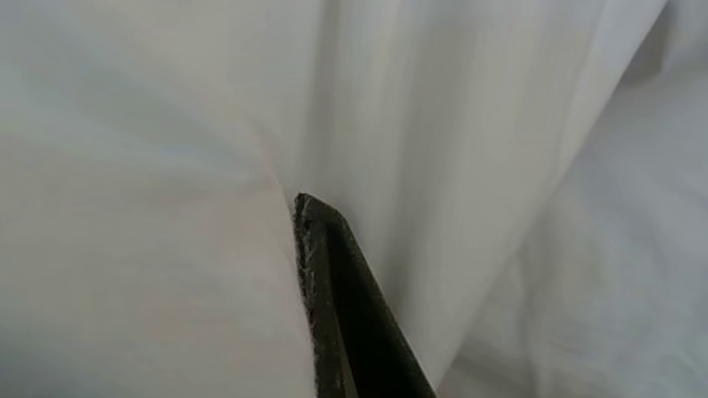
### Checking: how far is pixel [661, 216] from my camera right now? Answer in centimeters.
29.5 centimeters

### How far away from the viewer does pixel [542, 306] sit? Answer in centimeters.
28.5 centimeters

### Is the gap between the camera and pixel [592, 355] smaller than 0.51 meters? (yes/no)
yes

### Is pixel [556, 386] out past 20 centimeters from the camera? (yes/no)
yes

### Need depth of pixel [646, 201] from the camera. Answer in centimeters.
29.6 centimeters

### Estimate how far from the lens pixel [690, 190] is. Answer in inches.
11.8 inches

